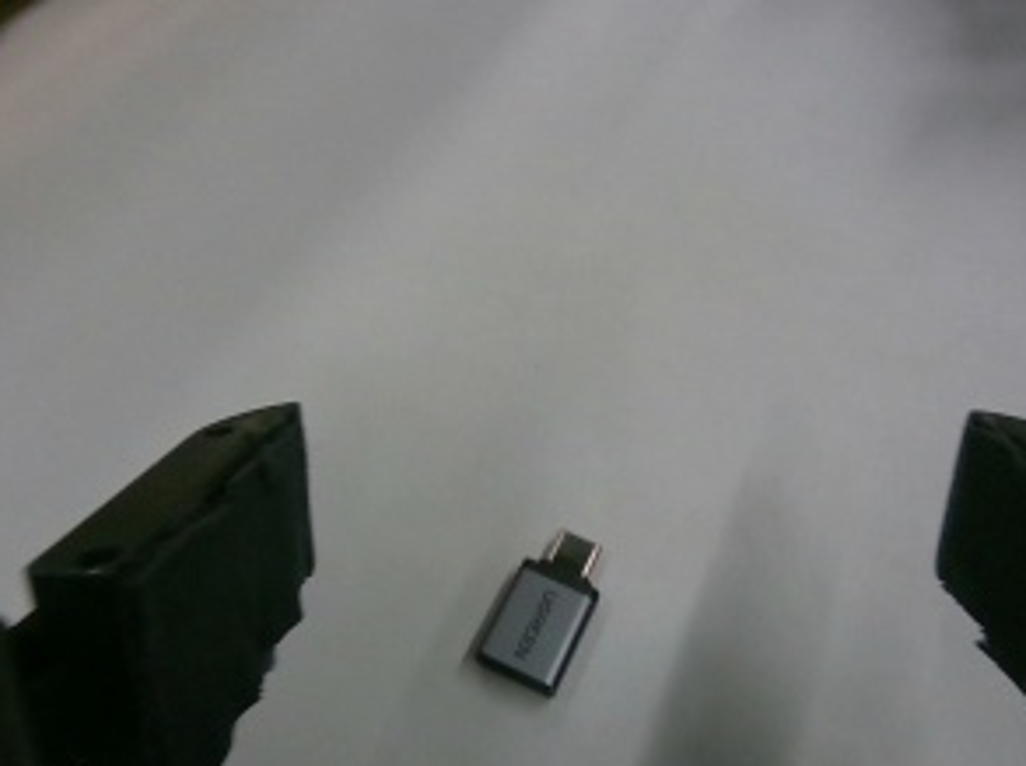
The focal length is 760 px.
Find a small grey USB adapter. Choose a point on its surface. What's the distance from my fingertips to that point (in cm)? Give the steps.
Where the fingertips would meet: pixel (621, 470), depth ≈ 11.4 cm
Small grey USB adapter: pixel (544, 610), depth ≈ 12.5 cm
Forward = object depth - fingertip depth = 12.5 - 11.4 = 1.1 cm
Right of the fingertips ≈ -1.2 cm
Down from the fingertips ≈ 2.4 cm
Straight-line distance = √(forward² + right² + down²) = √(1.1² + (-1.2)² + 2.4²) = 2.9 cm
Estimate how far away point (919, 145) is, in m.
0.210
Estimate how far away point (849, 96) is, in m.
0.220
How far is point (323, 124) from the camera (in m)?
0.198
